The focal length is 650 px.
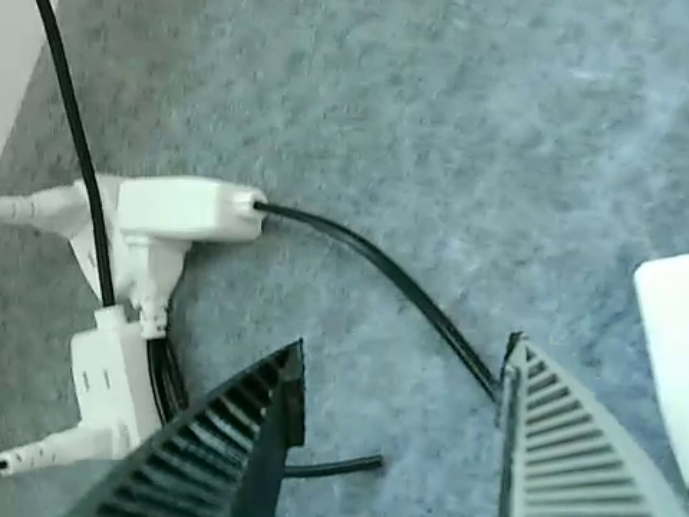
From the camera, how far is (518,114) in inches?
7.32

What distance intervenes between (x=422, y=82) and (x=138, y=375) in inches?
5.65

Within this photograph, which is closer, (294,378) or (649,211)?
(294,378)

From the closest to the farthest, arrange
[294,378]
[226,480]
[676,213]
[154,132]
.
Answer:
1. [226,480]
2. [294,378]
3. [676,213]
4. [154,132]

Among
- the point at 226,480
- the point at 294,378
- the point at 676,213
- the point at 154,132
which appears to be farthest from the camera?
the point at 154,132

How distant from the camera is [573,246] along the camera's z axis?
174 mm

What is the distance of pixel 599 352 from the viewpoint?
0.555 ft

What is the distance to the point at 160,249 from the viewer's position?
23.4cm

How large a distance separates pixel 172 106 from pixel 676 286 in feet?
0.677

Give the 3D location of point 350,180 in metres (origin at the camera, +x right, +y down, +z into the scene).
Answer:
(0.002, -0.026, 0.218)

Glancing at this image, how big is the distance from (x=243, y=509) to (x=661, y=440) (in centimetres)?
11.6

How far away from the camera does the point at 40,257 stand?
1.021 ft

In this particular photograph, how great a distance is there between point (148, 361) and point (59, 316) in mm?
86

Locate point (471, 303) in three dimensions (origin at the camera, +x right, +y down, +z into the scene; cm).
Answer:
(3.7, 1.3, 19.0)

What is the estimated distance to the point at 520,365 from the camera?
0.111 m

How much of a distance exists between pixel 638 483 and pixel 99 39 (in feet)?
0.967

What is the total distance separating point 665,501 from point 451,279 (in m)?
0.115

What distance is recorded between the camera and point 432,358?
195 millimetres

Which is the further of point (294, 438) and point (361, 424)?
point (361, 424)

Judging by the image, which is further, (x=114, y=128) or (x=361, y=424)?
(x=114, y=128)

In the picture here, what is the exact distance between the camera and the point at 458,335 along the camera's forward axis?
187mm

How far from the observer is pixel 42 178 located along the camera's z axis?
1.040 feet

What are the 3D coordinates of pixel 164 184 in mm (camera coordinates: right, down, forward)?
(-62, -26, 224)
